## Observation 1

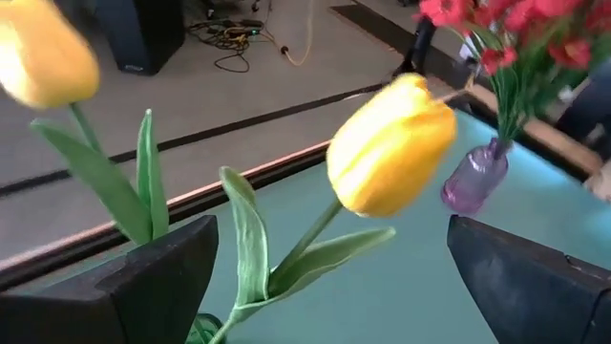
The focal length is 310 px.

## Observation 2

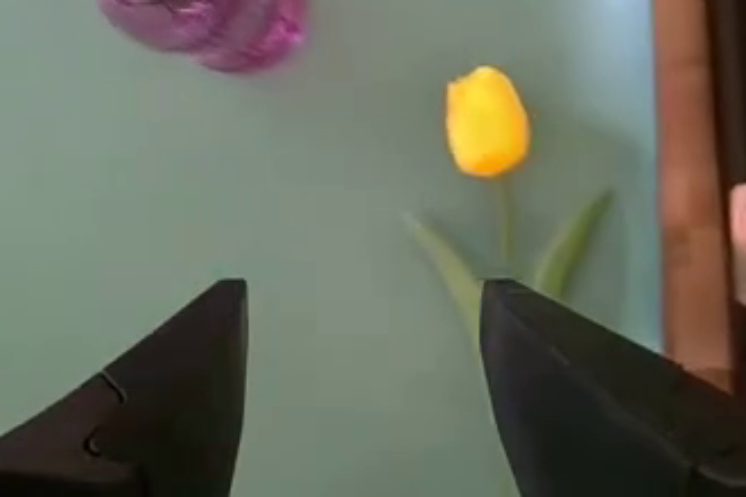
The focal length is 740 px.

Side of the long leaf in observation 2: right.
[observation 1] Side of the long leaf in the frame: left.
